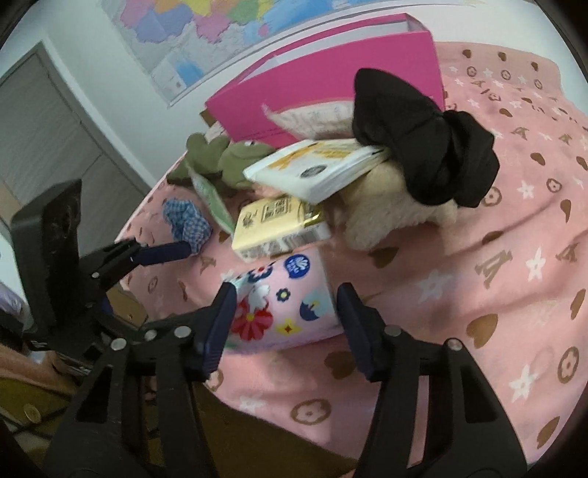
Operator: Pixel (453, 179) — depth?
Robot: 0.070 m
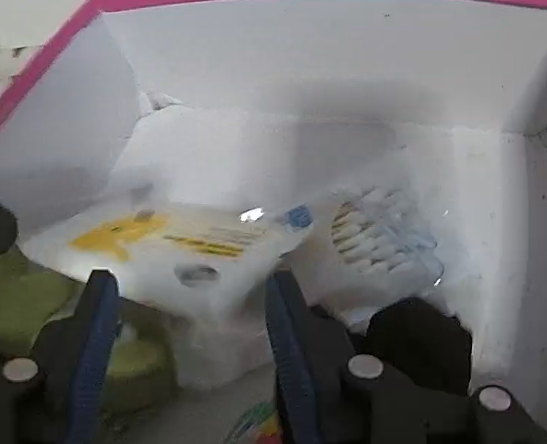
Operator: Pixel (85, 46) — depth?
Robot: 0.256 m
